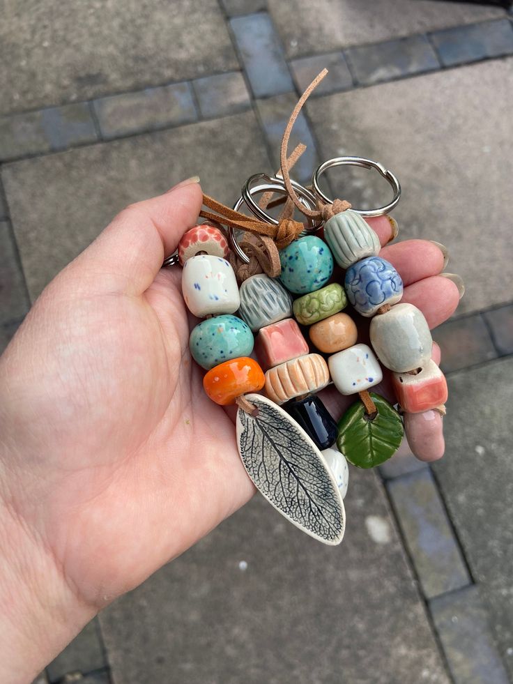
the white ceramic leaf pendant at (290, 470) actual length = 6 cm
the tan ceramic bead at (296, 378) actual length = 2 cm
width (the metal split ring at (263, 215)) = 3 cm
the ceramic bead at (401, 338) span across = 2 cm
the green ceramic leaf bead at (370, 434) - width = 2 cm
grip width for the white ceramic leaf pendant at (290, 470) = 2 cm
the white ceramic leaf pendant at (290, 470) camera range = 30 cm
